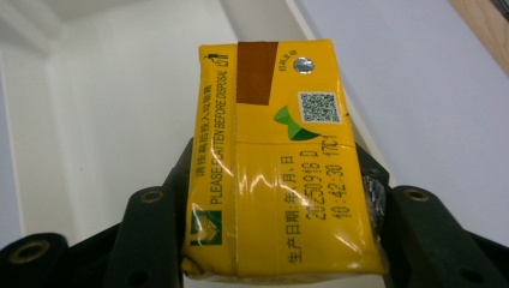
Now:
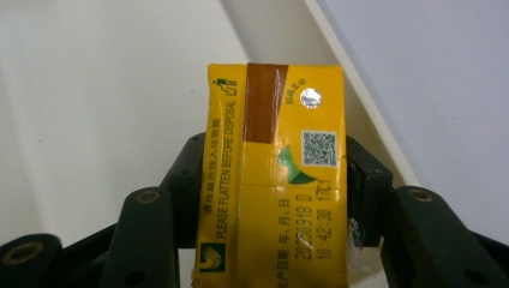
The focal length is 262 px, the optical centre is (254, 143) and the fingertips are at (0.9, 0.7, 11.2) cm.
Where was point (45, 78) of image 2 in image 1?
[87, 110]
